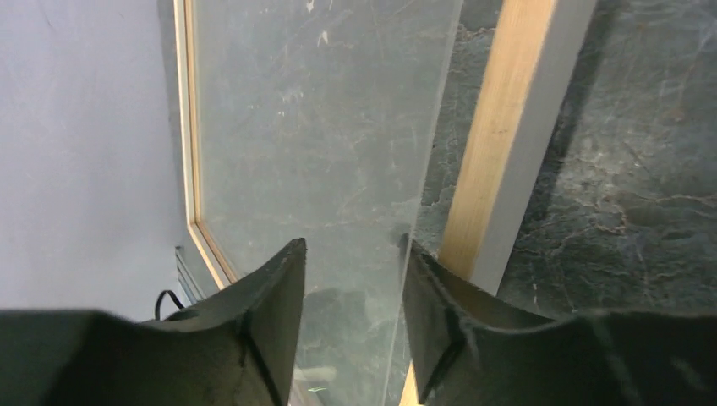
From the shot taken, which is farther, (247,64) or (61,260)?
(61,260)

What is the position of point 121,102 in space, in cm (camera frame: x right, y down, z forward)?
(-41.5, -17.9, 63.9)

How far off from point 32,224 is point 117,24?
1.206 feet

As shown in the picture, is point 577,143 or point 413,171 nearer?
point 577,143

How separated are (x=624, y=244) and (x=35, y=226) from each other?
31.76 inches

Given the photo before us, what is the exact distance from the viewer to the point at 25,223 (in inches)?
23.92

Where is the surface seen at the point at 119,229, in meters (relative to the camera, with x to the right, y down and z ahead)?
(-0.450, 0.048, 0.690)

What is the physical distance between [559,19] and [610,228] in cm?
5.8

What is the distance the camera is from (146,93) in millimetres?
657

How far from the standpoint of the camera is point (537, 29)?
92 mm

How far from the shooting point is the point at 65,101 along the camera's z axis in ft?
1.954

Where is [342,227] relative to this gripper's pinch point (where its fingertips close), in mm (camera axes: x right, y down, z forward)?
(-7, -3, 67)

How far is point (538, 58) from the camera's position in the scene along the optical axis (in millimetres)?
93

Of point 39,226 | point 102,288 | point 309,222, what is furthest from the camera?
point 102,288

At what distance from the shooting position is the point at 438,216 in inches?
6.07

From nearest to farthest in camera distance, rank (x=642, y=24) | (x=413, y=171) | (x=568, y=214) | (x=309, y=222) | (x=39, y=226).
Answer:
1. (x=642, y=24)
2. (x=568, y=214)
3. (x=413, y=171)
4. (x=309, y=222)
5. (x=39, y=226)

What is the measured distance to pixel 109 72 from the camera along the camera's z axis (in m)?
0.619

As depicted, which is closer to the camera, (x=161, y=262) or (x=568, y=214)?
(x=568, y=214)

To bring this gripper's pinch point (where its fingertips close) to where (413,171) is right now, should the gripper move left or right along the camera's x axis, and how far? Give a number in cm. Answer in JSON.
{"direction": "right", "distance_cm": 2.7}

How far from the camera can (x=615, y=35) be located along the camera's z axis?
9.5 cm

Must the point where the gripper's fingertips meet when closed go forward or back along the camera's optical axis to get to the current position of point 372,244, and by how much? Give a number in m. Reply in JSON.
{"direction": "forward", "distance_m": 0.045}

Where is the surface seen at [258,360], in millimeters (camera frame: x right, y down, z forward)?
(-21, 33, 77)

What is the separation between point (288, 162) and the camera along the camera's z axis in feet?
0.866

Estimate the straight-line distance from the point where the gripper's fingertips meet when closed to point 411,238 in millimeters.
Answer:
34

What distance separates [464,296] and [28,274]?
0.809 meters

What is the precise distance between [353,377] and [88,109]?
654 mm

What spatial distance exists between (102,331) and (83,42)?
74.8 cm
